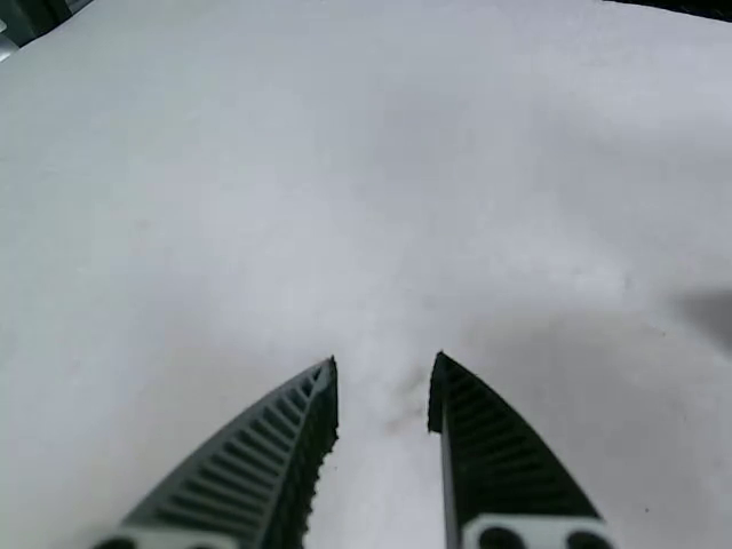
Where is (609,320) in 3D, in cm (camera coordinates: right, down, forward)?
(10.5, 2.0, 22.4)

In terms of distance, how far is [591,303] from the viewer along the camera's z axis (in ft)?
0.75

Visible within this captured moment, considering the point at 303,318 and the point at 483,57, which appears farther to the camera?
the point at 483,57

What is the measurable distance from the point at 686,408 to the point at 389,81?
0.25 meters

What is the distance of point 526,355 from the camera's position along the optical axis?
0.22 metres

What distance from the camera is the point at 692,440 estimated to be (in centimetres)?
19.3

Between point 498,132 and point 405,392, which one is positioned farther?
point 498,132

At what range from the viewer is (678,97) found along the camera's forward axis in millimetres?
309

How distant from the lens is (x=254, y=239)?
0.26 m

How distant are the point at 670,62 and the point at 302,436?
1.157 ft

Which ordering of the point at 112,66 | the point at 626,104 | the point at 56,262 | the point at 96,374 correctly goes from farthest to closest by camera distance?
the point at 112,66 > the point at 626,104 > the point at 56,262 > the point at 96,374

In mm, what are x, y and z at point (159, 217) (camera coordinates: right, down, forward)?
(-111, -31, 277)

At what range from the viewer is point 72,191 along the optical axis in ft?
0.96

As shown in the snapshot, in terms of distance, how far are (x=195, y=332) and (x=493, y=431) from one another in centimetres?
16.8

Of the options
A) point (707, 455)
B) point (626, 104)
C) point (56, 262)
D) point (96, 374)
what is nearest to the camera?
point (707, 455)

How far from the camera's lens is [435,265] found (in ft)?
0.81

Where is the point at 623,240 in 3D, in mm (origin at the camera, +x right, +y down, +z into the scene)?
(123, -17, 249)

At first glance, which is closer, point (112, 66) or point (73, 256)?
point (73, 256)

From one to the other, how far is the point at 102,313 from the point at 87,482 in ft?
0.26

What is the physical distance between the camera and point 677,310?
225 millimetres

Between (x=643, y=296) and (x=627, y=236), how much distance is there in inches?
1.38

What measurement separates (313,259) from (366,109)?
0.392ft

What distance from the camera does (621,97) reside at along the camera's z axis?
31.3cm
